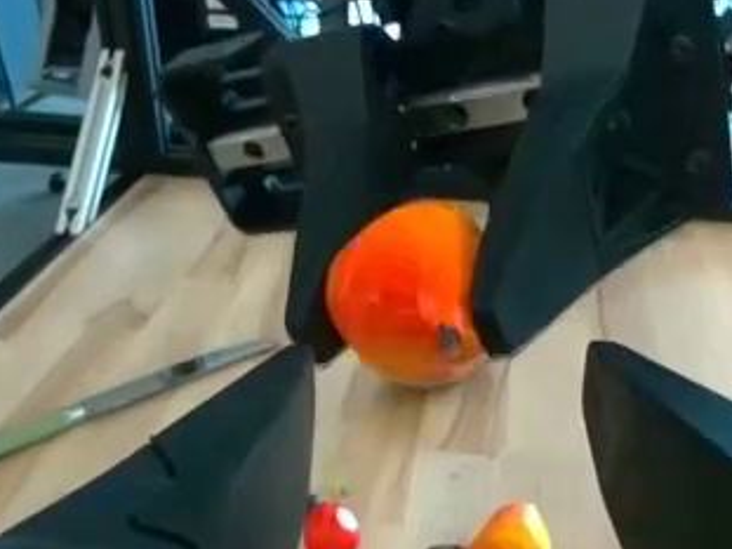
(1) what depth is pixel (194, 401) at
[millimeters] Number only.
Solution: 413
(2) I want to know how far pixel (102, 76) is from the camera. [millimeters] Number only.
Solution: 605
(3) Check if the fruit located at (403, 290) is closer to camera than pixel (187, 283).
Solution: yes
(4) In terms of distance to the camera, which is greater: pixel (490, 302) or pixel (483, 425)?
Solution: pixel (483, 425)
